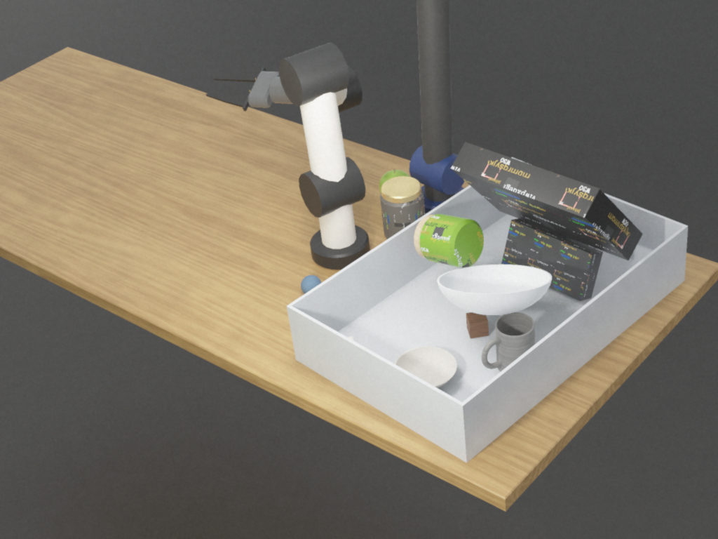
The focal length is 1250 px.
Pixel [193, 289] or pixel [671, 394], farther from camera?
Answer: Pixel [671, 394]
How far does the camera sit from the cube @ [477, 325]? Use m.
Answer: About 2.18m
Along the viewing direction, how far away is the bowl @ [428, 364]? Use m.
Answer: About 2.14m
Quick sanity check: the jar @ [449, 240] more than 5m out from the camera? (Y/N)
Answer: N
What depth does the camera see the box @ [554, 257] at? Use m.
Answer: About 2.25m
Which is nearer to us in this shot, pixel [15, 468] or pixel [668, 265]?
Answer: Pixel [668, 265]
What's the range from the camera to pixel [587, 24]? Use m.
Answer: About 4.83m
